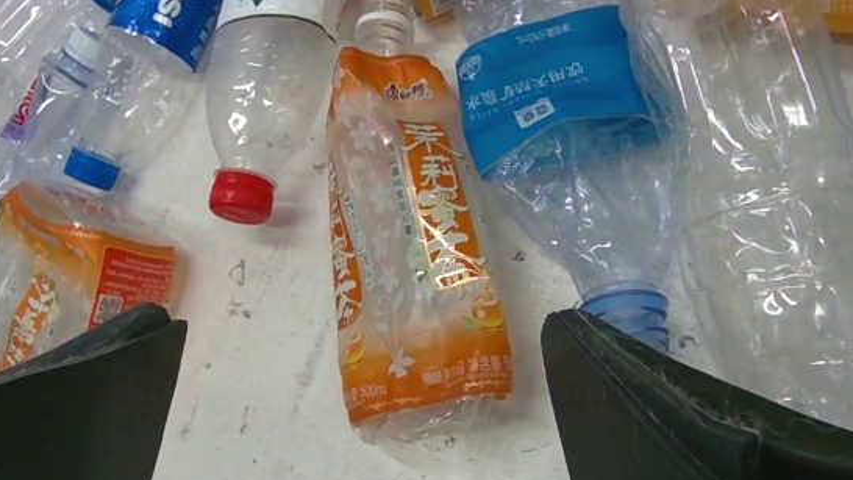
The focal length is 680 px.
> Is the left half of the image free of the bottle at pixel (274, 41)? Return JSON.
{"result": "no"}
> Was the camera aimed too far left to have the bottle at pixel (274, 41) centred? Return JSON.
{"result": "no"}
